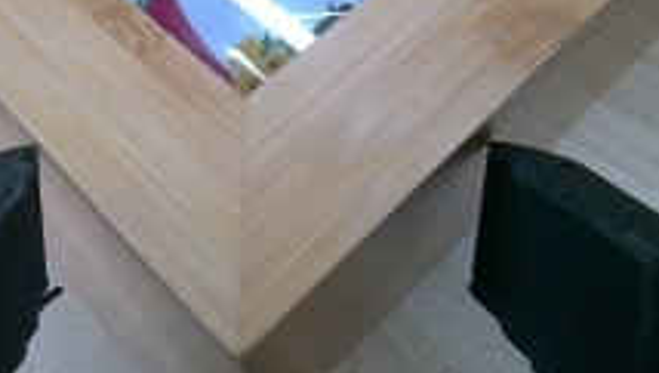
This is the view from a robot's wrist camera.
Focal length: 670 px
| measured depth of the box located at (x=275, y=217) (inches) | 3.2 |
| sensor-to-pixel (x=254, y=177) distance (inches) | 3.2 |
| pixel (x=651, y=251) distance from lens (inches) | 2.9 |
| measured depth of pixel (x=56, y=100) (inches) | 3.5 |
| further back: pixel (x=472, y=337) or pixel (x=374, y=81) | pixel (x=472, y=337) |
| range the box located at (x=275, y=217) to pixel (x=472, y=337) (inches) | 3.8 |
| pixel (x=374, y=66) range from camera (inches) | 3.5 |
